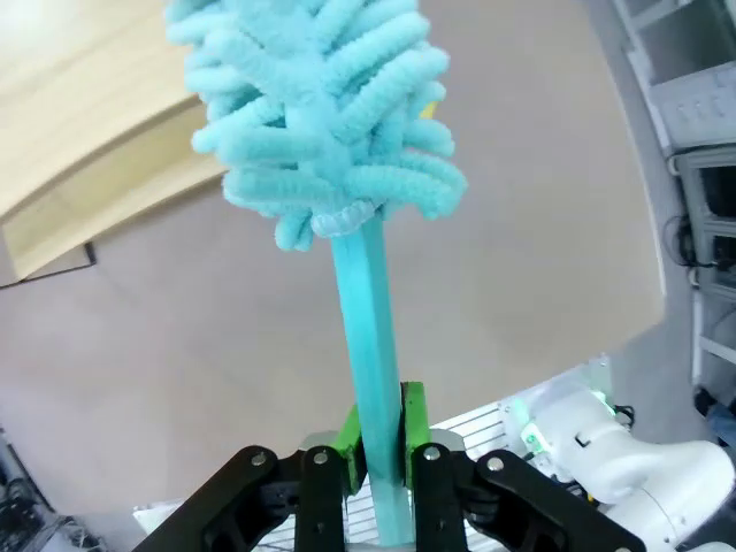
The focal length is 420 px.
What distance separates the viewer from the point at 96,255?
1.642 ft

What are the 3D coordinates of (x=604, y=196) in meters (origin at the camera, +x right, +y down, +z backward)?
(0.337, -0.126, -0.511)

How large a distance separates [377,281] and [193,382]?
0.505 m

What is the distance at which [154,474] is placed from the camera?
568 millimetres

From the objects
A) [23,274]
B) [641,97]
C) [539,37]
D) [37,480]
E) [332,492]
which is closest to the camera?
[332,492]

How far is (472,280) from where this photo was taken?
0.526m

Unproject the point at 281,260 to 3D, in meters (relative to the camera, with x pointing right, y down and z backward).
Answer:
(-0.107, -0.031, -0.513)

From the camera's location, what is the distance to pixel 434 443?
0.111 metres

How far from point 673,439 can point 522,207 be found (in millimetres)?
1852

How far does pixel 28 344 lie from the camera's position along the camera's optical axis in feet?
1.703

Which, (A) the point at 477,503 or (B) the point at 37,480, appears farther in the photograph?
(B) the point at 37,480

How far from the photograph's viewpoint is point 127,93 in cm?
15.5

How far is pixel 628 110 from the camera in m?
1.319

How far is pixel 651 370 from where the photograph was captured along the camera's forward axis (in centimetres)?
144.8

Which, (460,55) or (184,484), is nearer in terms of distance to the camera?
(460,55)

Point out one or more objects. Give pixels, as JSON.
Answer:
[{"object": "teal duster", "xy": [323, 115]}]

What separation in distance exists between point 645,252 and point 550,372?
23.7 cm

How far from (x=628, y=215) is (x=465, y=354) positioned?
0.319m
